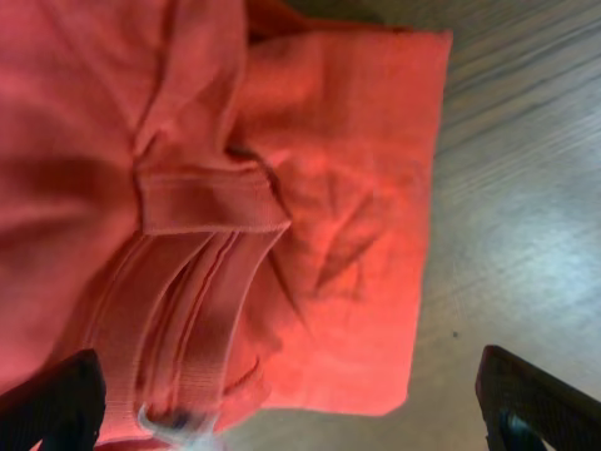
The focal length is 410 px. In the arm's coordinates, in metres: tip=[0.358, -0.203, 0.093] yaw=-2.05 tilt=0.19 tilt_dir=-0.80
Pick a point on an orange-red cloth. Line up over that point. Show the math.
Orange-red cloth: pixel (160, 176)
Spot straight below the gripper: (281, 255)
Offset right in the picture ≈ -0.047 m
Offset up in the picture ≈ 0.033 m
Picture right, in the arm's axes = (cos(yaw), sin(yaw)) = (cos(-2.05), sin(-2.05)) = (-0.461, -0.887)
Picture up, in the arm's axes = (-sin(yaw), cos(yaw)) = (0.887, -0.461)
Move = offset right × picture right + offset up × picture up = -0.047 × (-0.461, -0.887) + 0.033 × (0.887, -0.461) = (0.051, 0.026) m
Goal = tip + move = (0.358, -0.203) + (0.051, 0.026) = (0.409, -0.177) m
Length of the move = √(0.051² + 0.026²) = 0.057 m
Lined up before the move (within 0.02 m)? 0.057 ≥ 0.02, so no
